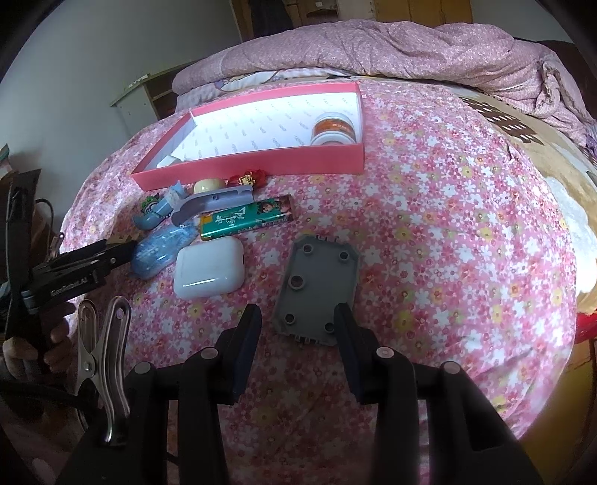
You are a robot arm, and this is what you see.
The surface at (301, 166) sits 0.192 meters from the camera.
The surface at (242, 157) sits 0.190 meters from the camera.
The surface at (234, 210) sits 0.179 meters from the camera.
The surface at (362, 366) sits 0.072 meters from the camera.
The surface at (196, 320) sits 0.146 meters from the camera.
